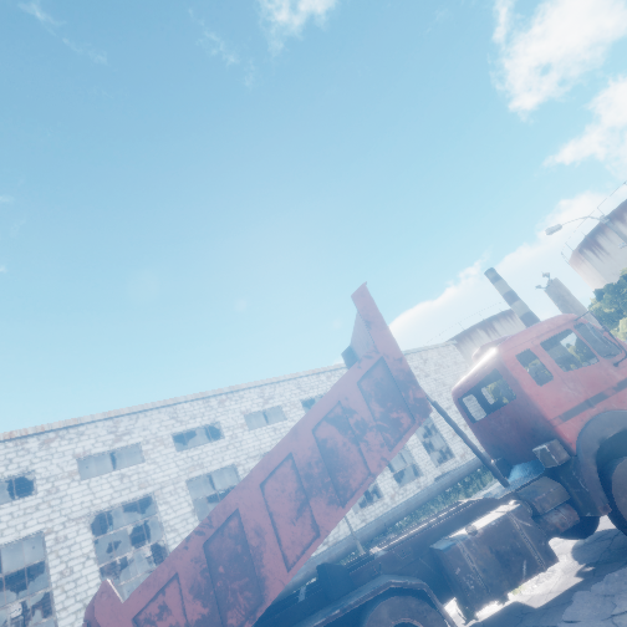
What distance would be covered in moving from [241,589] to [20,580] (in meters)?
32.1

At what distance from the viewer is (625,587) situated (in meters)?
5.74

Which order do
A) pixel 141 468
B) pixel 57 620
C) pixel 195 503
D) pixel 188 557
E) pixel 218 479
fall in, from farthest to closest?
pixel 218 479
pixel 195 503
pixel 141 468
pixel 57 620
pixel 188 557

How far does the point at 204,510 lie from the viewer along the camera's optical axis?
35.6 meters

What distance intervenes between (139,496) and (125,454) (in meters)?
6.43

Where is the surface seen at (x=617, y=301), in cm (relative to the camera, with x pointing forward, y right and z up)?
(4766, 3497, 109)

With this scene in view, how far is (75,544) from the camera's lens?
15.8 metres

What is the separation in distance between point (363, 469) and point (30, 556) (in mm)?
34030

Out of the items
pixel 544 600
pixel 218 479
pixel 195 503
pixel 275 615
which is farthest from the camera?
pixel 218 479

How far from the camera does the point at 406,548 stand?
21.1 ft

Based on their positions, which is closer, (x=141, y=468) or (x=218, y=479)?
(x=141, y=468)

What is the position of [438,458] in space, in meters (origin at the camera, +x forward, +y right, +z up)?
(33.78, 10.40, -12.35)

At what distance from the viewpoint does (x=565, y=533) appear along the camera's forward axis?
8.07 metres

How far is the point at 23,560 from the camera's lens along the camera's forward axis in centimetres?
2783

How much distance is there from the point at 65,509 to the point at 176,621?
14.7 metres

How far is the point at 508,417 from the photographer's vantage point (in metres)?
7.70

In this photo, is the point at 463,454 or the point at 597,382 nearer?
the point at 597,382

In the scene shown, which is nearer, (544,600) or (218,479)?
(544,600)

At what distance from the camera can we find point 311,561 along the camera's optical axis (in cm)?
1627

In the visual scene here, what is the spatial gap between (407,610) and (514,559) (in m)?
1.64

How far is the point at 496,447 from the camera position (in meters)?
8.58

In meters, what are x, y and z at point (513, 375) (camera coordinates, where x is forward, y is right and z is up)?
(7.05, 3.44, -1.11)

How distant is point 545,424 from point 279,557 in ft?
15.7
